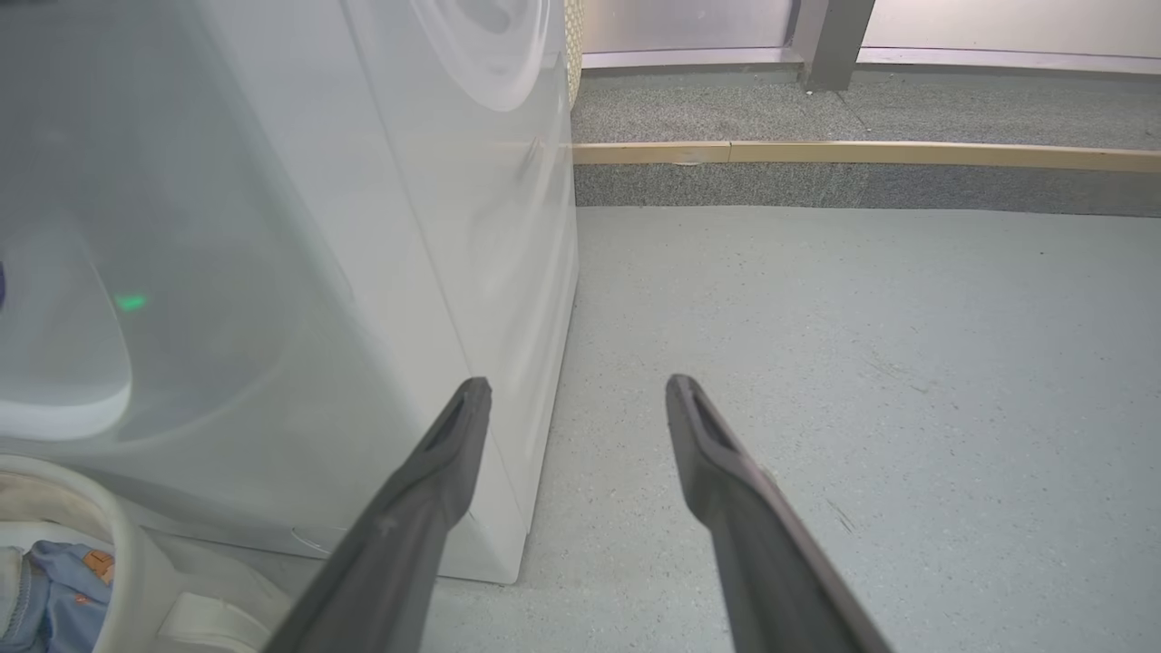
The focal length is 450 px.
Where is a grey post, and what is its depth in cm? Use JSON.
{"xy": [820, 28], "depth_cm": 80.9}
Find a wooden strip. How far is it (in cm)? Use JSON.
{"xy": [707, 151], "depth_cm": 76.5}
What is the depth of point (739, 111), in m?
0.832
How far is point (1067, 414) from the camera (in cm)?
49.6
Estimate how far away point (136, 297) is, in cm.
14.0
